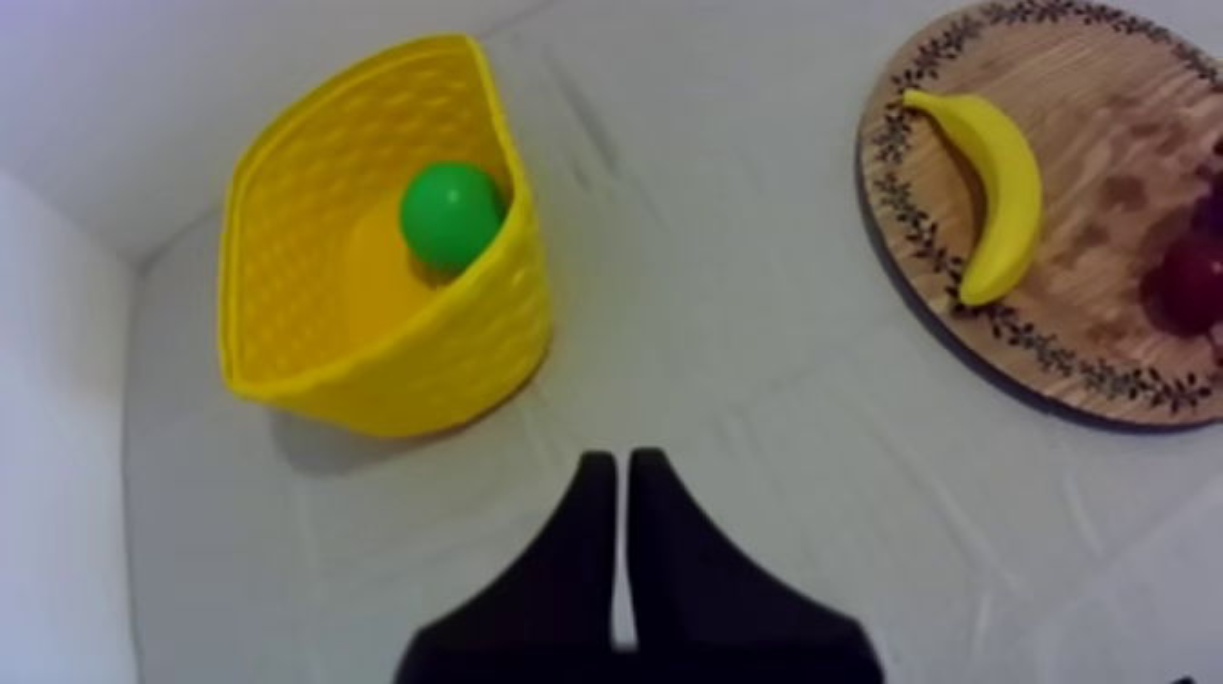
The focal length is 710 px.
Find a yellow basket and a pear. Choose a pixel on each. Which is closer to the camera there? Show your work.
Yellow basket: pixel (392, 346), depth: about 31.3 cm
Pear: pixel (450, 215), depth: about 40.4 cm
Depths: 31.3 < 40.4
Closer: yellow basket
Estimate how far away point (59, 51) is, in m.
0.427
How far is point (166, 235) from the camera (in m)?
0.620
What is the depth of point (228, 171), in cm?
59.5
